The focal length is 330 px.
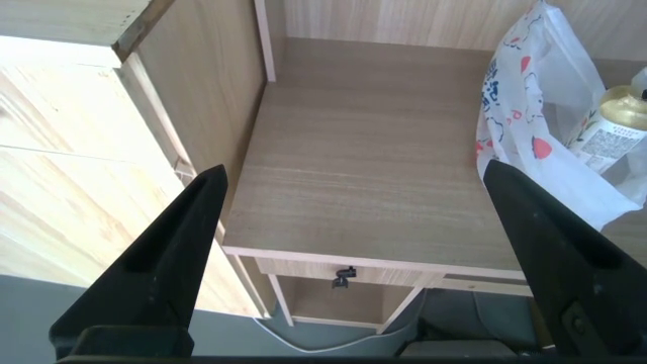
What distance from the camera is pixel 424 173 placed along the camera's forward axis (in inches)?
19.68

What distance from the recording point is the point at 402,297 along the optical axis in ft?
2.326

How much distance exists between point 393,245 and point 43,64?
1.287 ft

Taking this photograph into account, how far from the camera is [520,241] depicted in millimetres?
112

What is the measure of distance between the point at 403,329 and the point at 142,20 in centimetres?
103.1

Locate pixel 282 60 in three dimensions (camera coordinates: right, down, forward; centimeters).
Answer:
(-7.4, -24.2, 63.3)

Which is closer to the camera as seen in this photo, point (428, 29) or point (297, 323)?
point (428, 29)

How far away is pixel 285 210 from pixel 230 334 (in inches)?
28.66

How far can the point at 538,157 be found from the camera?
1.356 ft

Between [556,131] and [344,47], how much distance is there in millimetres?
407

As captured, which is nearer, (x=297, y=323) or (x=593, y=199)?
(x=593, y=199)

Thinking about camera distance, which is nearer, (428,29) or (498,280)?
(498,280)

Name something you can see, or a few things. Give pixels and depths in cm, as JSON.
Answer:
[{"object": "bag", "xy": [532, 121], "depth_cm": 41.4}]

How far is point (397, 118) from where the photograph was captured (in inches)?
22.11

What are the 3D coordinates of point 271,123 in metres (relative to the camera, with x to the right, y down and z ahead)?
(-0.082, -0.105, 0.546)

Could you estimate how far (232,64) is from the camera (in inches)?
18.03

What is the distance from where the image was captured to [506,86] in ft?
1.543

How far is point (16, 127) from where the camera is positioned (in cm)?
33.9
